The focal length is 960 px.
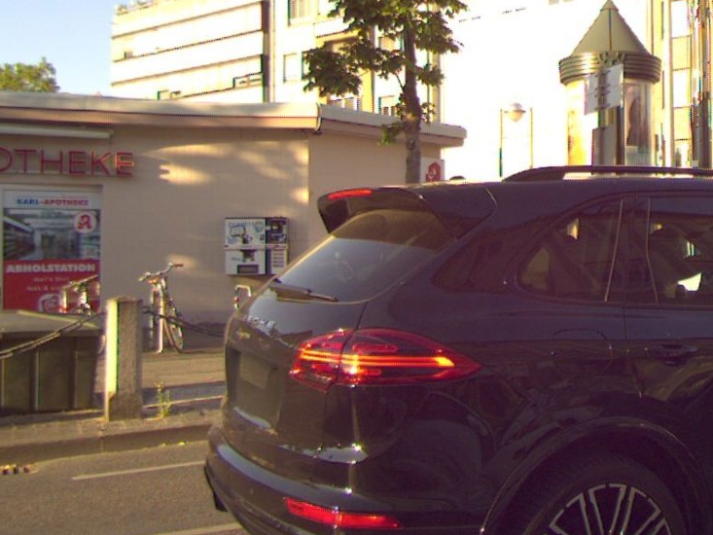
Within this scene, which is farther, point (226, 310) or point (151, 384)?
point (151, 384)

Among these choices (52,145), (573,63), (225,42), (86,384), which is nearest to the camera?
(86,384)

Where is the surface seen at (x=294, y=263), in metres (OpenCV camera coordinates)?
(-0.20, -0.02, 3.52)

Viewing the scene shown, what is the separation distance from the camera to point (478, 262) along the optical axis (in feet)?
10.2

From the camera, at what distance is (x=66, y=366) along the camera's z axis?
9461 mm

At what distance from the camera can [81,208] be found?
18.7 meters

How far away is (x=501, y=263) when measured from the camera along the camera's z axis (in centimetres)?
311

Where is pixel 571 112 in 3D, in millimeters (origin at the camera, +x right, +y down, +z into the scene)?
(3467, -2412, 15086)

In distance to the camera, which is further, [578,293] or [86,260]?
[86,260]

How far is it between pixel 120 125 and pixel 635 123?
31.1ft

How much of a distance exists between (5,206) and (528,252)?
16565mm

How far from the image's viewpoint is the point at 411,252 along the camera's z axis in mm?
3256

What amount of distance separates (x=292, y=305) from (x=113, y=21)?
74702 millimetres

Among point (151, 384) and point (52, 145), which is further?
point (52, 145)

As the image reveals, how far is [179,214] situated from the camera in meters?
18.9

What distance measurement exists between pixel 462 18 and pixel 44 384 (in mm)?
44363

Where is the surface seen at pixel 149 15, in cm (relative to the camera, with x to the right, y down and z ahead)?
(-1404, -1704, 7076)

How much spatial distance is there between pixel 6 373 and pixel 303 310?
674 centimetres

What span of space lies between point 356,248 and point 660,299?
1.08m

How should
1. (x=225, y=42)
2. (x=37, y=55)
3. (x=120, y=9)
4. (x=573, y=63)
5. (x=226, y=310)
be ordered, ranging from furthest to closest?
(x=37, y=55), (x=120, y=9), (x=225, y=42), (x=573, y=63), (x=226, y=310)

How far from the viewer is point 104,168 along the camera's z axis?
18.7 m

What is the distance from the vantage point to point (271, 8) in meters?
61.2

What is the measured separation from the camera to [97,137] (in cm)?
1865
